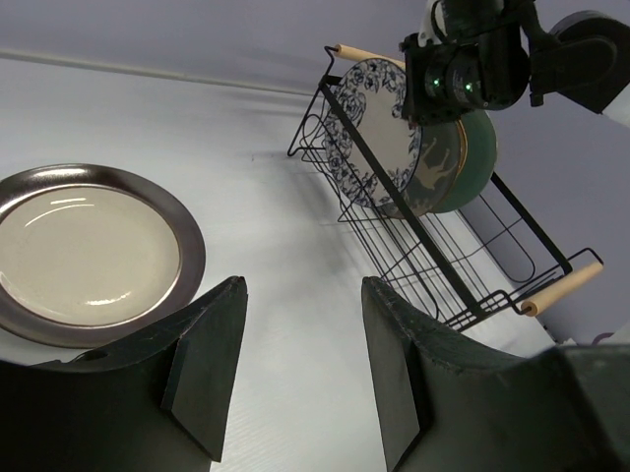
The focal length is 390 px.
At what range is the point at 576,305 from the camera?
76.0cm

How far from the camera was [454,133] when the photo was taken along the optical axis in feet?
1.986

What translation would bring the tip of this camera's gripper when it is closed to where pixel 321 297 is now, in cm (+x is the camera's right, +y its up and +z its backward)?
(1.1, -6.0, -37.7)

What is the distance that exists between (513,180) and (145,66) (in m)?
0.750

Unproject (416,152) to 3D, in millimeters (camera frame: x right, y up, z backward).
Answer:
(131, 117, -508)

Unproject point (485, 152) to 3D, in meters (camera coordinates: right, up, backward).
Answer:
(0.289, 0.152, -0.658)

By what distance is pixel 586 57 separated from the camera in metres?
0.285

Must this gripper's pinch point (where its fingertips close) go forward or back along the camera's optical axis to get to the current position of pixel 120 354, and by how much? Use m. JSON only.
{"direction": "back", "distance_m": 0.075}

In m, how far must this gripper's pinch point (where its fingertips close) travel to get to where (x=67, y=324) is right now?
0.285

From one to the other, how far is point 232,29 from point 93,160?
364 millimetres

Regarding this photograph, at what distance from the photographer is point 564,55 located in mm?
290

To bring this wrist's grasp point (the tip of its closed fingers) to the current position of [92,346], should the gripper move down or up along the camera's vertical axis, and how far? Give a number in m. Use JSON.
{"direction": "down", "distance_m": 0.075}

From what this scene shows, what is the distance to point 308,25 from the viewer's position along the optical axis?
74.3 cm

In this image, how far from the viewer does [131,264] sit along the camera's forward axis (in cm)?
39.7

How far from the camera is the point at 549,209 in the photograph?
77.1cm

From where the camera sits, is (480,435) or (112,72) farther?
(112,72)

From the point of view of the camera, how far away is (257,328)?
44.9cm

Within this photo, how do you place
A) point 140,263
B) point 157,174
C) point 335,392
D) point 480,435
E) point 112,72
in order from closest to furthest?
point 480,435, point 140,263, point 335,392, point 157,174, point 112,72

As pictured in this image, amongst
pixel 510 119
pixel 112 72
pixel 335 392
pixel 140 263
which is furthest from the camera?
pixel 510 119

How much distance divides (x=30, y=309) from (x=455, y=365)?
0.381 m

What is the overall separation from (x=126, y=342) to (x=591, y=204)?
2.775 ft

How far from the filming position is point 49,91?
0.515 metres

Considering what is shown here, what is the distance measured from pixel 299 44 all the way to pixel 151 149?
0.408 metres

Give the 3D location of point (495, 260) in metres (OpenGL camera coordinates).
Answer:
(0.387, -0.040, -0.835)

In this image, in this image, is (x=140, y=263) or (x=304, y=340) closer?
(x=140, y=263)

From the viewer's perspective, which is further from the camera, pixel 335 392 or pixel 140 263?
pixel 335 392

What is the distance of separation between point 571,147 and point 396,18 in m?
0.451
